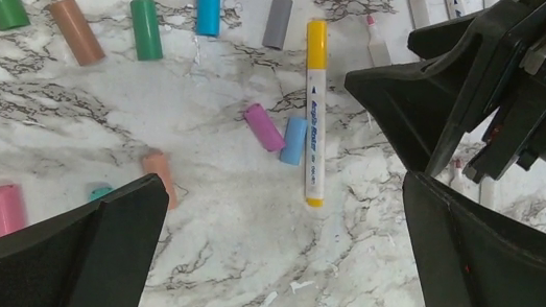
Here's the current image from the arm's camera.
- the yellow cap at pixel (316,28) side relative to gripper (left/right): right
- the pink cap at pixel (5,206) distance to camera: 18.7 centimeters
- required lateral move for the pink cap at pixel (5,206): left
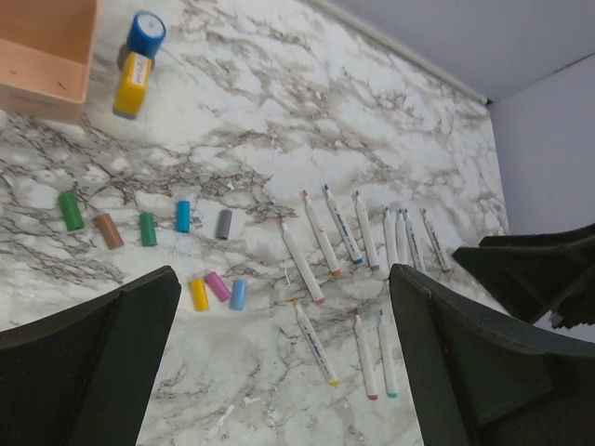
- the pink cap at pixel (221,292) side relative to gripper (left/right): left
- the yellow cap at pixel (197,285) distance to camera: 35.0 centimeters
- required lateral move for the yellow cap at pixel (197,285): left
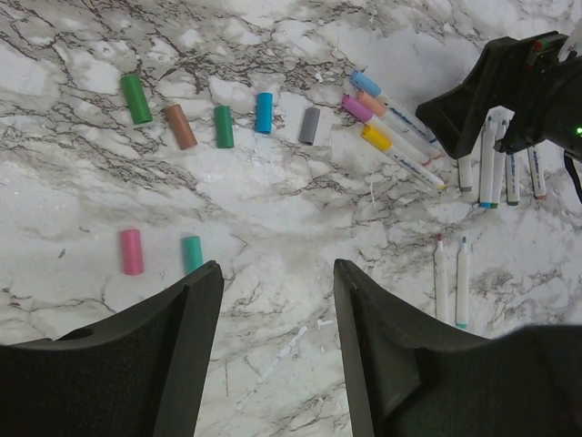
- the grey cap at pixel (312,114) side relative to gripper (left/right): right
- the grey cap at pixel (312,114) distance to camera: 30.3 centimeters
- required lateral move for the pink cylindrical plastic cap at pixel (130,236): left
